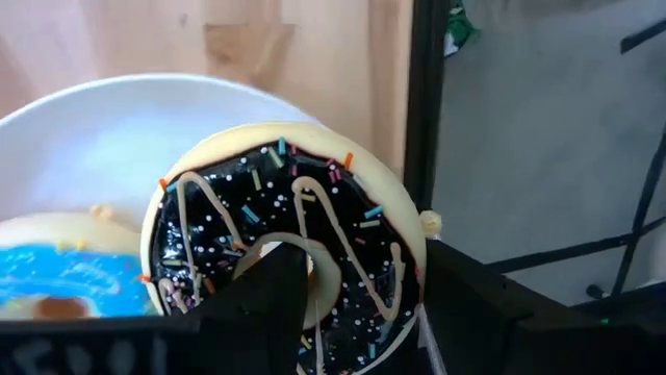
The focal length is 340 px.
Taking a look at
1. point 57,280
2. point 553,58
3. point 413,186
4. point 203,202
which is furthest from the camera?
point 553,58

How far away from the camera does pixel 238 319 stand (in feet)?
0.178

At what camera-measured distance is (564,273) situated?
1.591m

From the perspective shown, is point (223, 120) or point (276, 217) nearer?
point (276, 217)

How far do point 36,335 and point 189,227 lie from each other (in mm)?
49

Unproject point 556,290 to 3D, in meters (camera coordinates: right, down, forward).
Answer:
(1.066, 0.480, 1.614)

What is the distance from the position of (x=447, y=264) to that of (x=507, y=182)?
135.3 centimetres

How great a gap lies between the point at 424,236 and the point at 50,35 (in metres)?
0.157

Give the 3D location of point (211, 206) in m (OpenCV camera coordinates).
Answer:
(-0.030, 0.004, 0.081)

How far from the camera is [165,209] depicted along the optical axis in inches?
3.26

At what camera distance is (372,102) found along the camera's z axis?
0.174 m

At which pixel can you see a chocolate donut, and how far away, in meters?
(276, 196), 0.081 meters

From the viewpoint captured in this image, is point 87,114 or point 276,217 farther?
point 87,114

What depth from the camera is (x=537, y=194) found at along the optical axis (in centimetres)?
134.8

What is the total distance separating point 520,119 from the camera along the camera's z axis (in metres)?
1.194

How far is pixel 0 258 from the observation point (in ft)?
0.391

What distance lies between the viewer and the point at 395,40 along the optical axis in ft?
0.547

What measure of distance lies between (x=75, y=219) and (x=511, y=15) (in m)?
1.253
